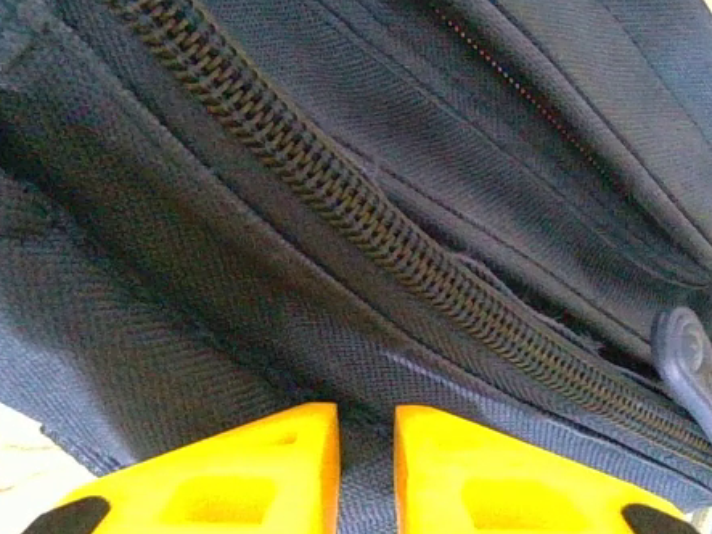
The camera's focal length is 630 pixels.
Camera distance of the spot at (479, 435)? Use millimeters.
roughly 80 mm
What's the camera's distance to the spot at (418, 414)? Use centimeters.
roughly 9 cm
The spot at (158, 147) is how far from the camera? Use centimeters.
roughly 7 cm
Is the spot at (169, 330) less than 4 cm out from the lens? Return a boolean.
false
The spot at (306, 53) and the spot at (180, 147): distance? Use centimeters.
roughly 4 cm
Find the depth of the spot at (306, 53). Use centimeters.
roughly 10 cm
